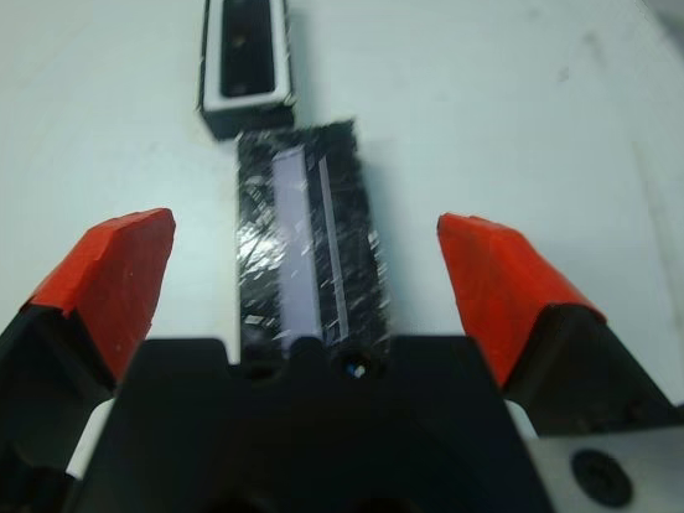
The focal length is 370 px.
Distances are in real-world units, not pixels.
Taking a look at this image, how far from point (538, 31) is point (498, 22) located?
2.1 centimetres

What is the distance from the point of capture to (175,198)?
0.599 ft

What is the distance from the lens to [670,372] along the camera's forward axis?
143mm

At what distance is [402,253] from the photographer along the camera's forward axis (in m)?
0.165

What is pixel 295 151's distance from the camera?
15.0cm

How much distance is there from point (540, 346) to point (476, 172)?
4.58 inches

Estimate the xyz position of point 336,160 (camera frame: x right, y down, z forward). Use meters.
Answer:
(-0.002, -0.038, 0.148)

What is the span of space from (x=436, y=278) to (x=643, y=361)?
78mm

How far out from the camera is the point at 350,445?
0.046m

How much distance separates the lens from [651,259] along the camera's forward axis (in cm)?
15.9

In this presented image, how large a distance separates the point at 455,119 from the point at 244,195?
0.114 metres

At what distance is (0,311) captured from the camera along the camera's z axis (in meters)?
0.165

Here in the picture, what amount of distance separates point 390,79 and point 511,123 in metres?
0.065

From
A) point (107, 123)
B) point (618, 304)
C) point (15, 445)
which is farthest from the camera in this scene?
point (107, 123)

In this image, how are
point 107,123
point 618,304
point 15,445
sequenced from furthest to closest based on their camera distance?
point 107,123, point 618,304, point 15,445

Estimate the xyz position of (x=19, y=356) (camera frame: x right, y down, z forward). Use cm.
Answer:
(-5.5, 1.7, 5.9)

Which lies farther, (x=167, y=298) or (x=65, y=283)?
(x=167, y=298)

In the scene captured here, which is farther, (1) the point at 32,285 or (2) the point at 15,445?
(1) the point at 32,285

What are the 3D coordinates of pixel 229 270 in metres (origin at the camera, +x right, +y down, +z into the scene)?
(-0.051, 0.007, 0.167)

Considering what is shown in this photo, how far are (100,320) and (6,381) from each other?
0.021m

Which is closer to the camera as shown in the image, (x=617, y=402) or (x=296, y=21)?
(x=617, y=402)

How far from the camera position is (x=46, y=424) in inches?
2.49

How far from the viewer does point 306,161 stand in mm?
148
